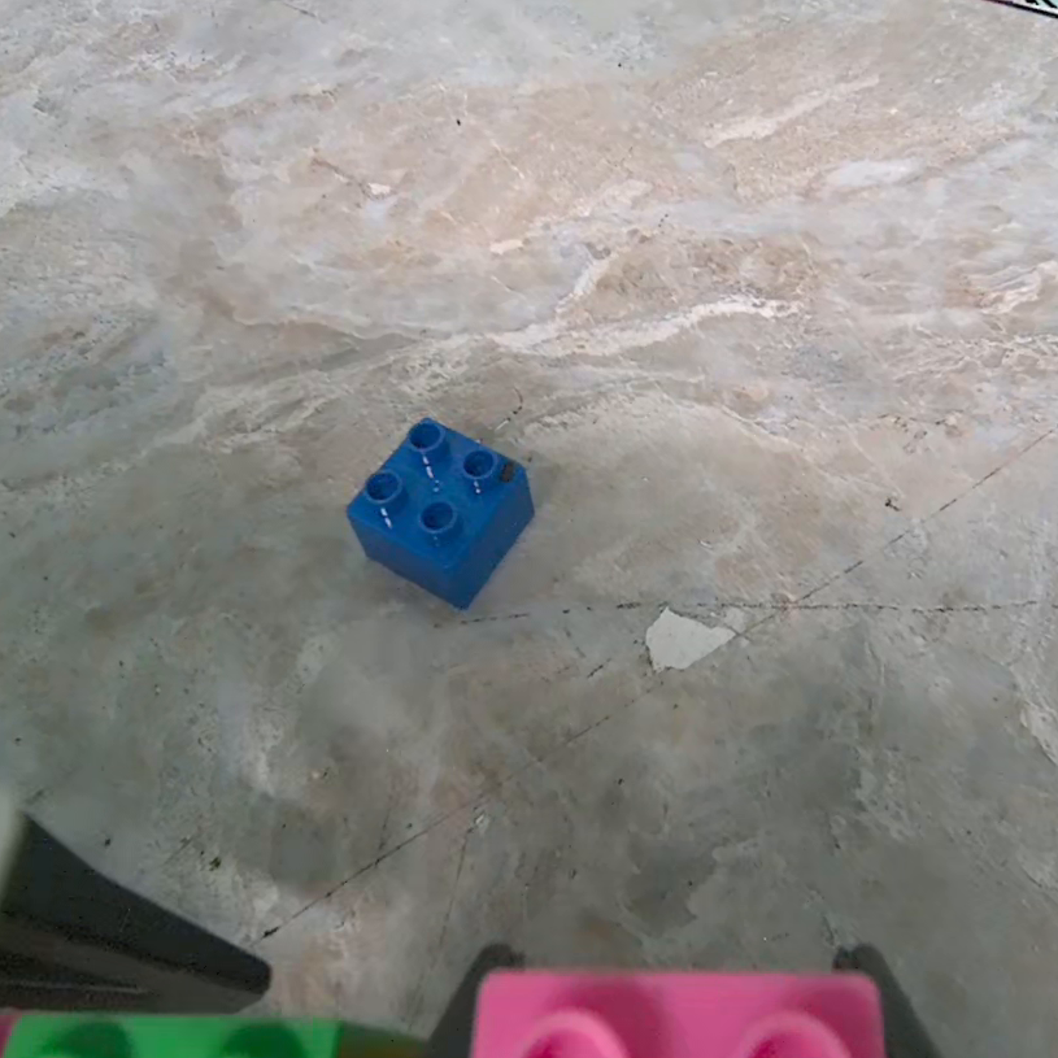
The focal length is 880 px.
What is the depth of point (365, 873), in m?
0.183
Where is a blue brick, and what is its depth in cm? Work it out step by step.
Pixel: (440, 509)
Edges: (396, 572), (485, 447)
Size in the image = sqrt((485 - 396)^2 + (572 - 447)^2) = 153 px
True size ≈ 3.6 cm
Distance from the camera = focal length * true size / size in the image = 880 * 3.6 / 153 = 20.7 cm
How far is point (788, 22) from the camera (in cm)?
37.3
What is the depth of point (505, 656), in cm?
21.1
